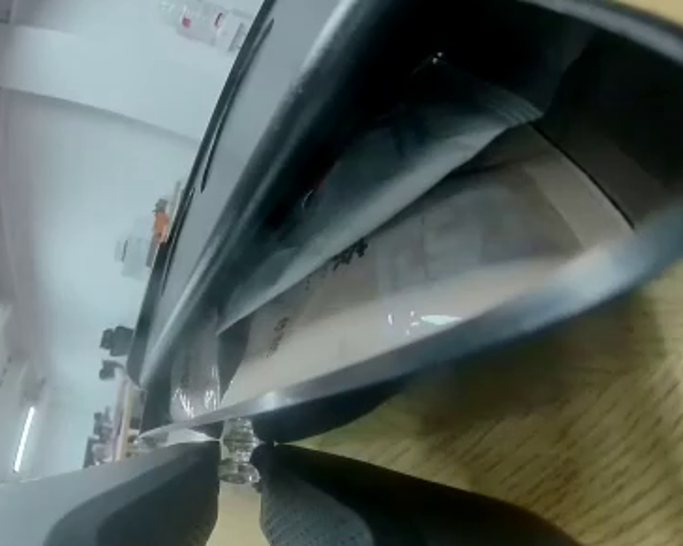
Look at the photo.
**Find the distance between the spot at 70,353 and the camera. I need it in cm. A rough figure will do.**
The camera is 335 cm from the spot at 70,353.

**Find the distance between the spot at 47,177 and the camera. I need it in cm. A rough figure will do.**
The camera is 209 cm from the spot at 47,177.

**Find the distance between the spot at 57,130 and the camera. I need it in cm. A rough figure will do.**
The camera is 193 cm from the spot at 57,130.

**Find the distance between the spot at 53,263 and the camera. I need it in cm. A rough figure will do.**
The camera is 257 cm from the spot at 53,263.

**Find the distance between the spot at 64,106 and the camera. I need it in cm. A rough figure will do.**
The camera is 187 cm from the spot at 64,106.

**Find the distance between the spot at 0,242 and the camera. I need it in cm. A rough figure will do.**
The camera is 203 cm from the spot at 0,242.

